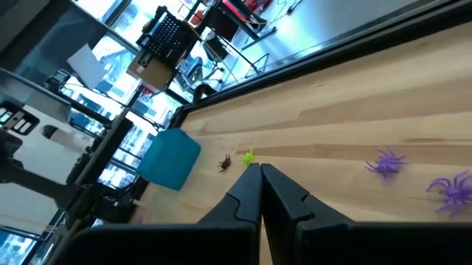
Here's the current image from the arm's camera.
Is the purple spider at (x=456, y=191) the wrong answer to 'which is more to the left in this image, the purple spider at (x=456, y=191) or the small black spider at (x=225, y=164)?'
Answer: yes
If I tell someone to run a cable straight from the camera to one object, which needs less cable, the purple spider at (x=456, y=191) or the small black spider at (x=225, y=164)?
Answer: the purple spider
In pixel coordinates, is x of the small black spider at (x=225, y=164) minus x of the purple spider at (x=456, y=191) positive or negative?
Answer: negative
